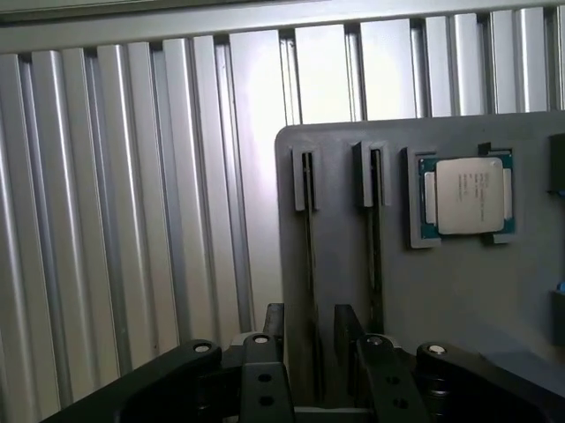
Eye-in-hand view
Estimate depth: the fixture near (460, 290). 20.8 cm
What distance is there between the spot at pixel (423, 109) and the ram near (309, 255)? 11.3 cm
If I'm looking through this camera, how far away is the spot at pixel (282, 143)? 20.7 cm
